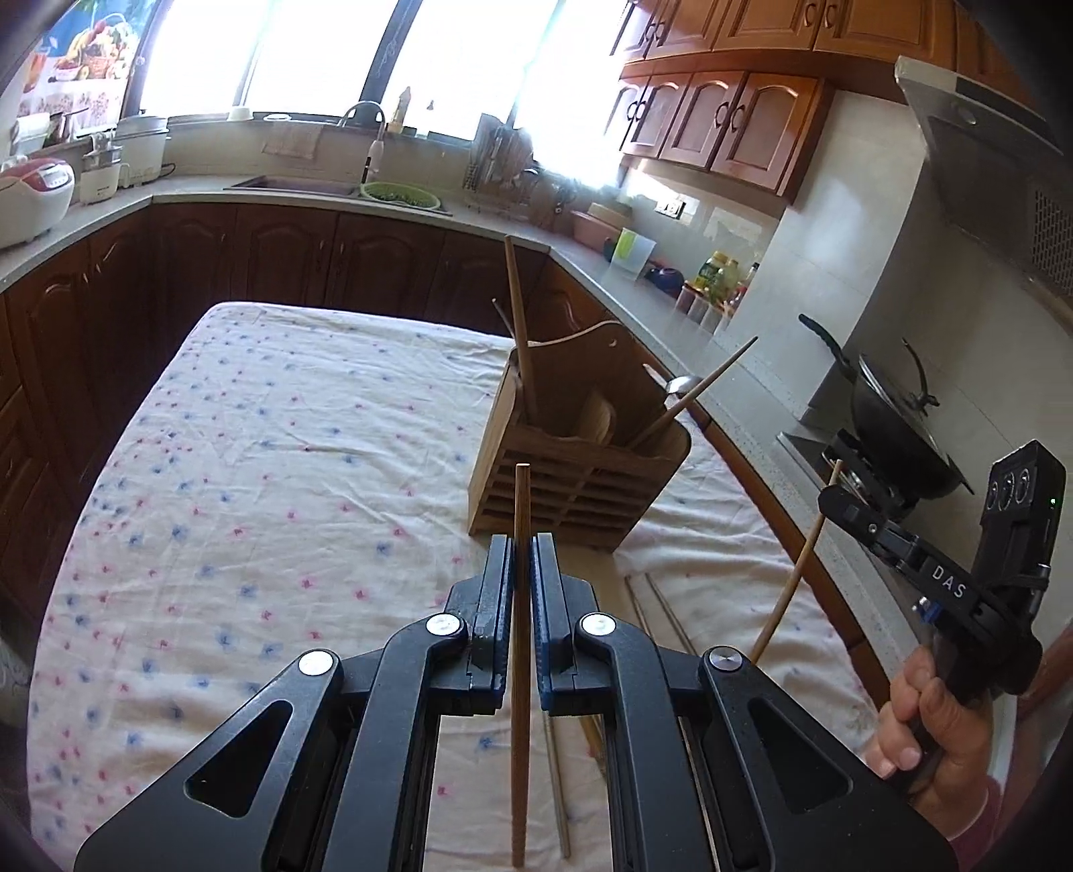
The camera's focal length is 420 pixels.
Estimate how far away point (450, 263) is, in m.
1.27
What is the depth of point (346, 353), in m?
0.49
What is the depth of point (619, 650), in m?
0.07
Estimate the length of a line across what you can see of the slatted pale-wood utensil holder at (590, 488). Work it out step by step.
Physical size ≈ 18.5 cm
Edge pixels: (571, 543), (596, 325)
Apparent size = √((596 − 571)² + (543 − 325)²) = 219 px
